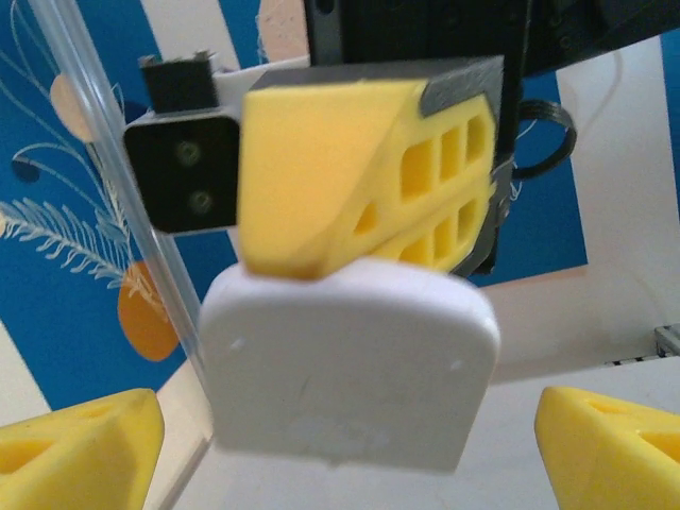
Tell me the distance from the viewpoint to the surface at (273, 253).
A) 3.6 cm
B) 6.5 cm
B
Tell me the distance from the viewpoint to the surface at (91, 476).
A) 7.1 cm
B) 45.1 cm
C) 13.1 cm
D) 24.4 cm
A
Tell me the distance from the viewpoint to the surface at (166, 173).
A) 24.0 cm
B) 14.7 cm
B
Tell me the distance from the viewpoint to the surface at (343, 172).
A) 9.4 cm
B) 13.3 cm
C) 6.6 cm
C
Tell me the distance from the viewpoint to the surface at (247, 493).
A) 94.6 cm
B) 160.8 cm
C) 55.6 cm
C
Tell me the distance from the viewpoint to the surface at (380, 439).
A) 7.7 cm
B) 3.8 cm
A
